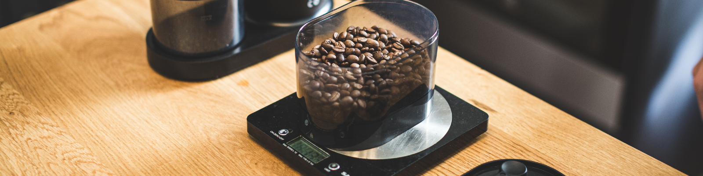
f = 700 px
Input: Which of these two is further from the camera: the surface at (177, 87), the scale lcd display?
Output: surface at (177, 87)
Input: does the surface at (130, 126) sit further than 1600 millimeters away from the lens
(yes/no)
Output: no
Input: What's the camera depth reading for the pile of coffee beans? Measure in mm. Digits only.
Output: 563
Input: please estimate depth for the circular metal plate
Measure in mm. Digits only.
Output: 628
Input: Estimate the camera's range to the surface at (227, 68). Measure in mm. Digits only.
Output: 756
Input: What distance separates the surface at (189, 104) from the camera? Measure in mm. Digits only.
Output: 712
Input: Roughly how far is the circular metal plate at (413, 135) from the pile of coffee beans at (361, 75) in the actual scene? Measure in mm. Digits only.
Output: 96
